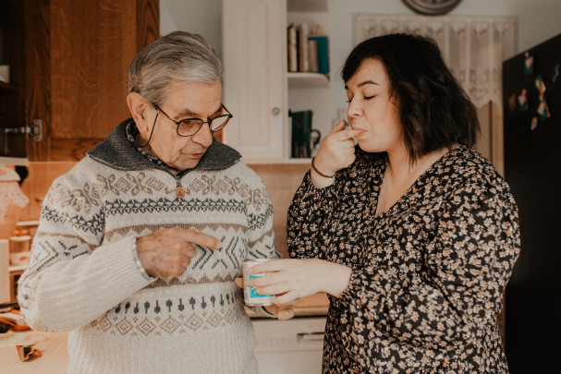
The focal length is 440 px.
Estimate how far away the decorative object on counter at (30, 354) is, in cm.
137.9
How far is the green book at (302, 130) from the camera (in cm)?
229.5
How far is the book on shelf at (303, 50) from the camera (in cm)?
222.7
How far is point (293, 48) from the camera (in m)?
2.213
